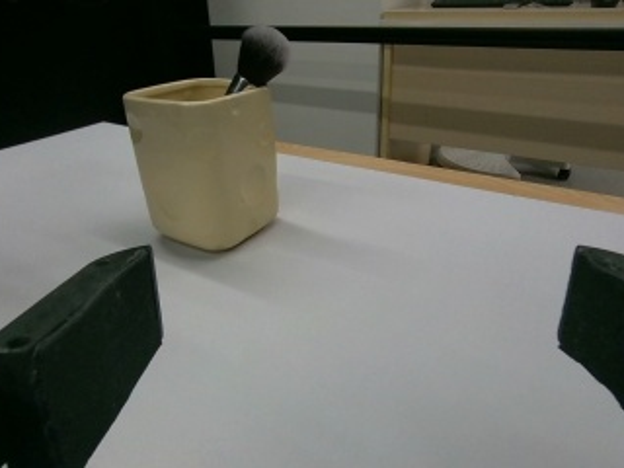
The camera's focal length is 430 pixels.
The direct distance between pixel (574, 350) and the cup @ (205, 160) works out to 23.8 cm.
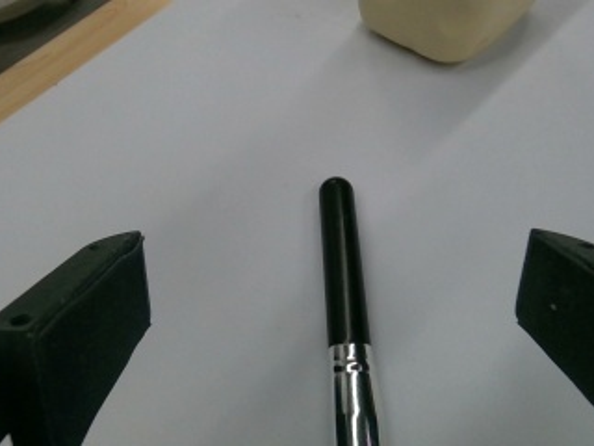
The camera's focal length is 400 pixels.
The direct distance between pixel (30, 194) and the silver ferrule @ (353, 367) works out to 21.8 cm.
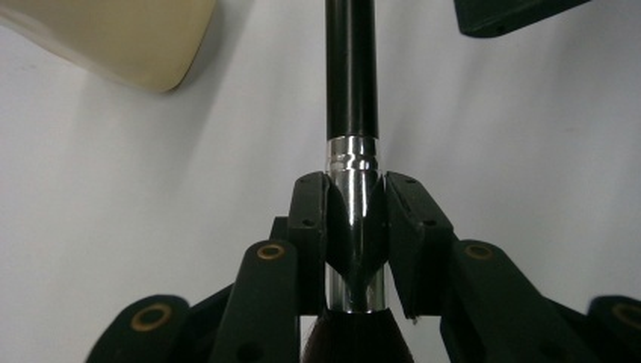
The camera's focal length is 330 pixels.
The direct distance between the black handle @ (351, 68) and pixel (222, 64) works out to 14.0 cm.
